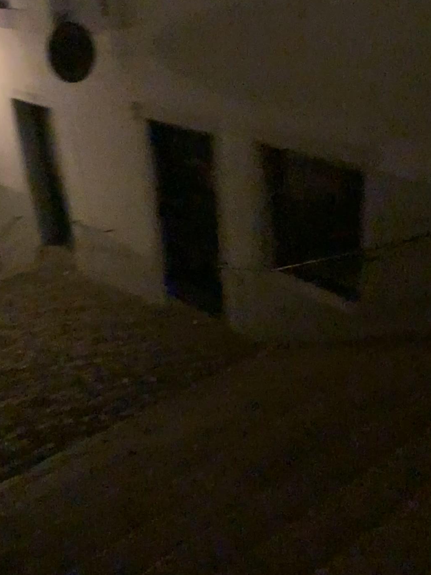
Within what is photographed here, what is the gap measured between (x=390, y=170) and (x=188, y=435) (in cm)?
230

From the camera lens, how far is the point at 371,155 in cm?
479

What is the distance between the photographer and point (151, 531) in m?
3.15

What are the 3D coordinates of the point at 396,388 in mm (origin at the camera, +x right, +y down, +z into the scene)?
(1058, 586, 3934)

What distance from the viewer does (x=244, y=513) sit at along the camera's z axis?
2.97 meters

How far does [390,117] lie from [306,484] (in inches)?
104

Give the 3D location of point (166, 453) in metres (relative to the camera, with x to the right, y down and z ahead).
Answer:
(-0.31, 1.04, 4.26)

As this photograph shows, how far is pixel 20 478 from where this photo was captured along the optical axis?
4.83 metres

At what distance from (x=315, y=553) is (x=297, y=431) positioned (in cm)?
138

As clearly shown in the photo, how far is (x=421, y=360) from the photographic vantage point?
4379 millimetres

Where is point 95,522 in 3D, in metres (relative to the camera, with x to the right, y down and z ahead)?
(-0.62, 1.21, 3.53)

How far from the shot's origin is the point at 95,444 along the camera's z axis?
5054mm

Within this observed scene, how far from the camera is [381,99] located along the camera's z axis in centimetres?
450

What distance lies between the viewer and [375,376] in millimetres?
4352

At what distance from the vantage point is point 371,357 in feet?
15.9
